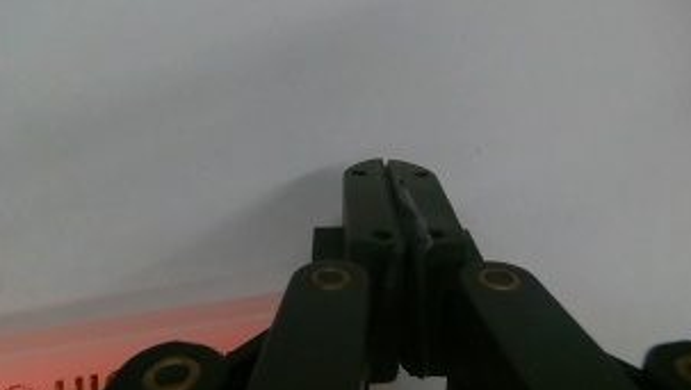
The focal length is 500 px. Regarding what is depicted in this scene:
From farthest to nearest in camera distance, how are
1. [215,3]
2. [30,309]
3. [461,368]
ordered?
[215,3], [30,309], [461,368]

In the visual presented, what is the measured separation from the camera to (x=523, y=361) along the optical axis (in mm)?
57

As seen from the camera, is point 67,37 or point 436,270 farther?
point 67,37

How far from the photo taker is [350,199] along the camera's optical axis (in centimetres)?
8.8

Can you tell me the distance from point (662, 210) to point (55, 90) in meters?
0.15

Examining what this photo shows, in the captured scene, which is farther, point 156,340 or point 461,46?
point 461,46

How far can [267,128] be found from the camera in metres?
0.12

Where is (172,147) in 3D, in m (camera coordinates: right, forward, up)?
(-0.039, 0.112, 0.011)

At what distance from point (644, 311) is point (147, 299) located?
113mm

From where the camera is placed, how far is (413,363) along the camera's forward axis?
8.2cm

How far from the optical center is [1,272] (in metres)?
0.10

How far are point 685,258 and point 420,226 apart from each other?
0.270 feet

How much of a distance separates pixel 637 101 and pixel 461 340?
94mm

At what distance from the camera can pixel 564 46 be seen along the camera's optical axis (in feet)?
0.43

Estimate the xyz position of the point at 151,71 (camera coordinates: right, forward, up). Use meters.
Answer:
(-0.045, 0.116, 0.029)

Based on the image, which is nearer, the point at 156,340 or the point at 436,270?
the point at 436,270

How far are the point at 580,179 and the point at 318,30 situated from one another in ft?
0.24

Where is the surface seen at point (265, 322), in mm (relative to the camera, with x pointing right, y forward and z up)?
(-17, 103, -27)

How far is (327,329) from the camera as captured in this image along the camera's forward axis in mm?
62

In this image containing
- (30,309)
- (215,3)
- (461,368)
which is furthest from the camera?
(215,3)

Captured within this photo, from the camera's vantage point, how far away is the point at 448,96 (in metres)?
0.12

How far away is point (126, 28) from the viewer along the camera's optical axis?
118 millimetres

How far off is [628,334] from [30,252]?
0.439 feet
